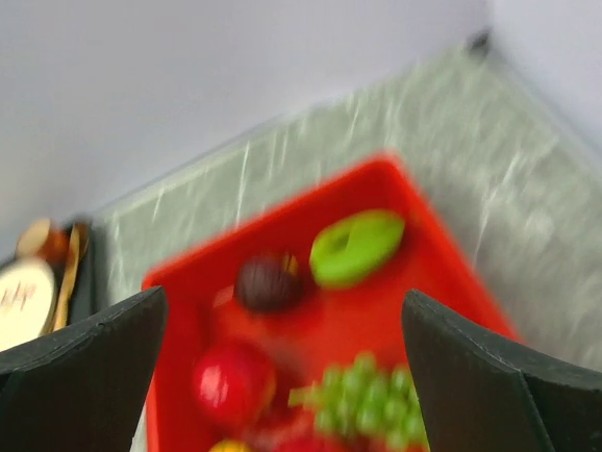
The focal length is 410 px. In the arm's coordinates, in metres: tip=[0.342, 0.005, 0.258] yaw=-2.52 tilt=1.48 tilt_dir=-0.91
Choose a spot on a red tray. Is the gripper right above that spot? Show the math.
Red tray: at (334, 325)
Going straight down, the gripper lands at: (400, 416)
Error right in the picture ~ -0.059 m
Error up in the picture ~ 0.098 m
Picture right, in the arm's axes = (cos(yaw), sin(yaw)) = (cos(-2.52), sin(-2.52)) = (-0.813, -0.582)
Picture up, in the arm's axes = (-sin(yaw), cos(yaw)) = (0.582, -0.813)
Move = error right * picture right + error up * picture up = -0.059 * (-0.813, -0.582) + 0.098 * (0.582, -0.813) = (0.105, -0.045) m
Target = tip + move = (0.342, 0.005) + (0.105, -0.045) = (0.447, -0.040) m
Distance to move = sqrt(0.105**2 + (-0.045)**2) = 0.114 m
Lined up (within 0.02 m)? 0.114 >= 0.02, so no
